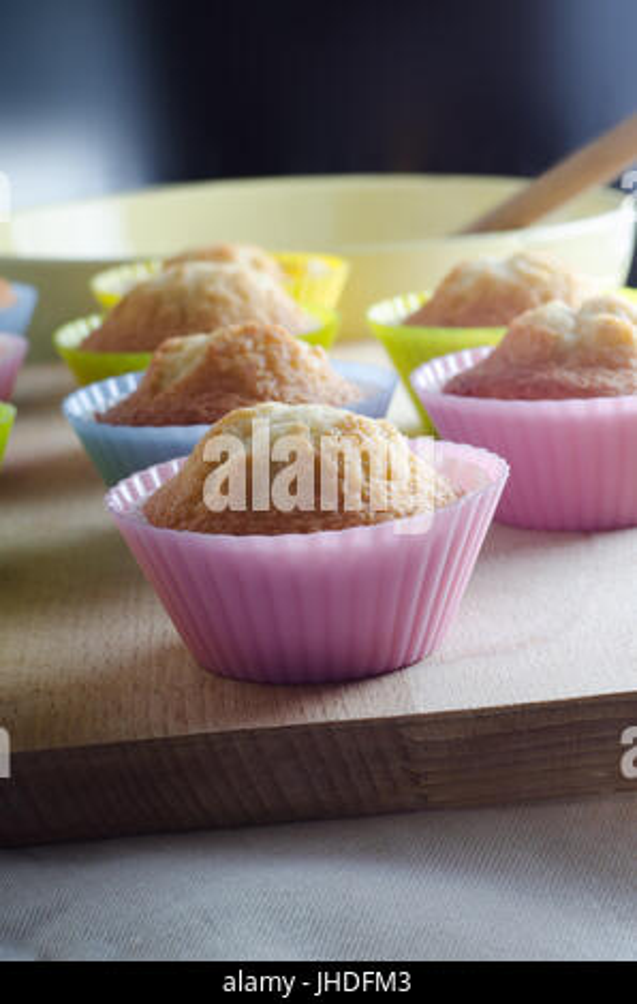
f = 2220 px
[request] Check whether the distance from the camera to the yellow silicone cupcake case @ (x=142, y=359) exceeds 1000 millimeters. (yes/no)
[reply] no
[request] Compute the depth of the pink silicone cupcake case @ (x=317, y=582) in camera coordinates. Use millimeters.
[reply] 386
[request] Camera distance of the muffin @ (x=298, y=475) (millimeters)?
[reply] 394
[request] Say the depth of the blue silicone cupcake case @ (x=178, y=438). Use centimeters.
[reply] 45.7
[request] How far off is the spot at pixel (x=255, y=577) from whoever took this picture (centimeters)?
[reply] 38.7
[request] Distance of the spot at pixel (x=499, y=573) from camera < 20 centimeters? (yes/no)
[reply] no
